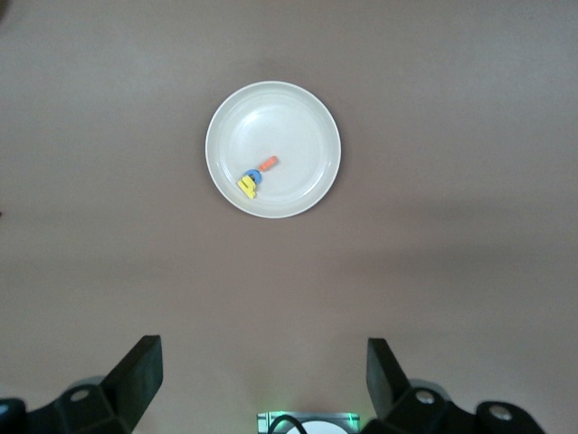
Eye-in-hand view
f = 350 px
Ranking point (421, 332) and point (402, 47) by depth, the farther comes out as point (421, 332).
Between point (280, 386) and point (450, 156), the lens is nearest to point (450, 156).
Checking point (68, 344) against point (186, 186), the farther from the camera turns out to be point (68, 344).
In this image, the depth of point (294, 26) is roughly 492 mm.
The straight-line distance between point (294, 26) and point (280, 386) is 606 mm.
